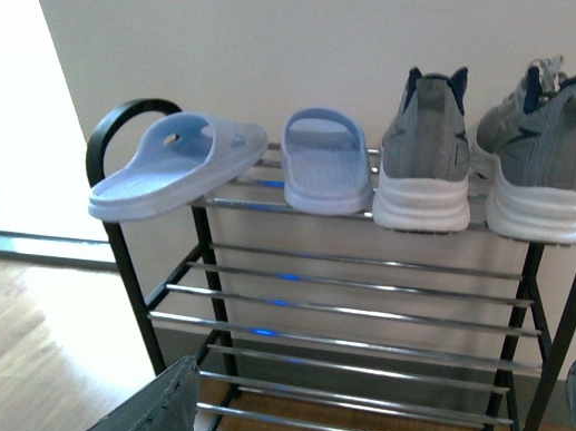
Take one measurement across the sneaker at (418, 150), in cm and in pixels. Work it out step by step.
Physical size ≈ 6.4 cm
Opposite edges: (382, 150), (468, 150)
Apparent size = 468 - 382 = 86 px
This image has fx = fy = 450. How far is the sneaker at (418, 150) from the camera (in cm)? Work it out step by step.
Distance from the camera = focal length · physical size / apparent size = 450 · 6.4 / 86 = 33.5 cm
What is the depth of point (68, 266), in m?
1.291
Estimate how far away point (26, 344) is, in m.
1.013
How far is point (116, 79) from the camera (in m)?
0.525
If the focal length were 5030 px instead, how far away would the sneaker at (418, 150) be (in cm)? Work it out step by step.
Distance from the camera = focal length · physical size / apparent size = 5030 · 6.4 / 86 = 374.3 cm
